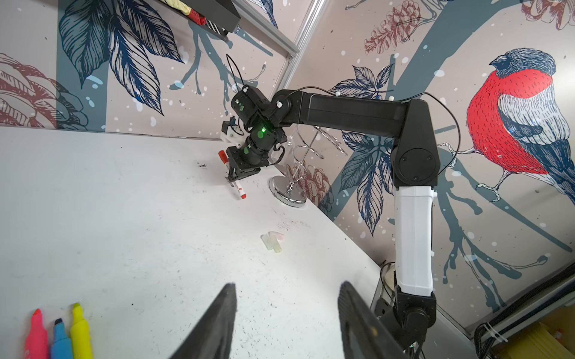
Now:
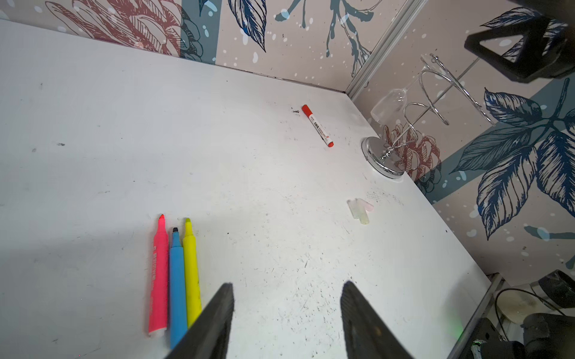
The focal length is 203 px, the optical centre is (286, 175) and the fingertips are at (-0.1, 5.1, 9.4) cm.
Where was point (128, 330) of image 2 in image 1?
out of view
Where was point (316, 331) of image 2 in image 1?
out of view
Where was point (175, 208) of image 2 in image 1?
[57, 297]
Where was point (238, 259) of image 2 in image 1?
[148, 328]
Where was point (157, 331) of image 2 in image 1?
out of view
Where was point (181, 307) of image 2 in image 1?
out of view
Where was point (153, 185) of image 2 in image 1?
[23, 278]
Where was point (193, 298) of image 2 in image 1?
out of view
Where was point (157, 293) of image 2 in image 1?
out of view
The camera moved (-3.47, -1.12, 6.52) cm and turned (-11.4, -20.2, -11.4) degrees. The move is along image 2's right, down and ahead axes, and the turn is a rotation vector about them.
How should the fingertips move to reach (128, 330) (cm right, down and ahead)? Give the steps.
Same point in image 1: out of view, so can't triangulate
Depth: about 19.6 cm
Right of the camera: about -15.3 cm
Down from the camera: about 14.1 cm
From the fingertips = (right, down, depth) - fingertips = (-15.3, 14.1, 19.6) - (-0.1, 5.1, 9.4) = (-15.2, 9.0, 10.2) cm
Is that point where the fingertips would close? no
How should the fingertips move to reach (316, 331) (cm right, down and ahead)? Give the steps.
Same point in image 1: out of view, so can't triangulate
Depth: about 26.8 cm
Right of the camera: about 3.9 cm
Down from the camera: about 19.4 cm
From the fingertips = (right, down, depth) - fingertips = (3.9, 19.4, 26.8) - (-0.1, 5.1, 9.4) = (4.0, 14.3, 17.4) cm
Is that point where the fingertips would close? no
